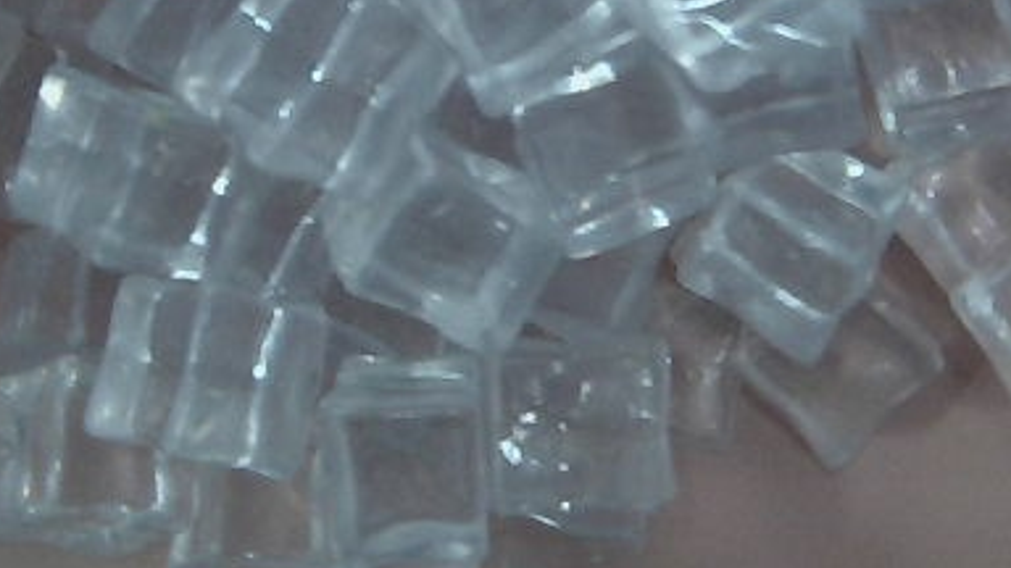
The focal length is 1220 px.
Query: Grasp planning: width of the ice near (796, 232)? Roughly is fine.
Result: ~1 in.
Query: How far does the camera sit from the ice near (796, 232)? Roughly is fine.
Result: ~7 in.
